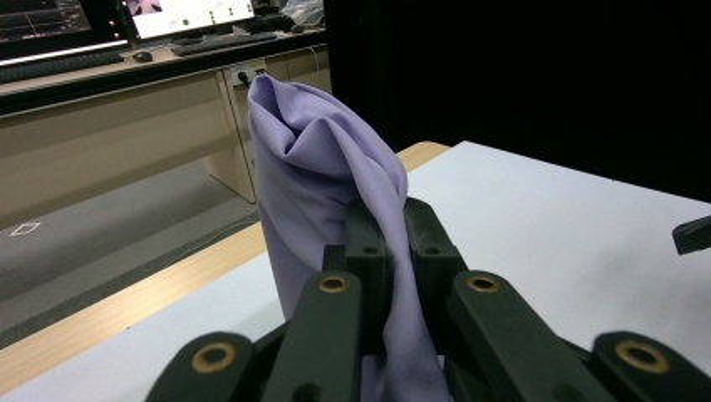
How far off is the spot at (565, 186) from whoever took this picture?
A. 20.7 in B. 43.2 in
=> A. 20.7 in
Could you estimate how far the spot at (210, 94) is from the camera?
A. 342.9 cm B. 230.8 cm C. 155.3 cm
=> C. 155.3 cm
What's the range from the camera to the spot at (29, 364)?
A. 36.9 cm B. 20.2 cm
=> A. 36.9 cm
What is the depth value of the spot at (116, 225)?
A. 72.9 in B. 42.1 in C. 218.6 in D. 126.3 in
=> A. 72.9 in
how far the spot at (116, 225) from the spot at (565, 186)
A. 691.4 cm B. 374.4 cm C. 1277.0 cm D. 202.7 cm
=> D. 202.7 cm
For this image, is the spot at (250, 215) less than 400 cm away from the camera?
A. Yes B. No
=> A. Yes
